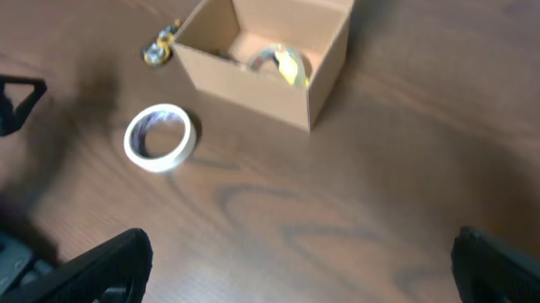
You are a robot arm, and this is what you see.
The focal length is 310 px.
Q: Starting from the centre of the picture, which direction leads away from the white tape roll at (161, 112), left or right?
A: right
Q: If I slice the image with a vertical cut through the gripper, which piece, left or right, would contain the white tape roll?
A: left
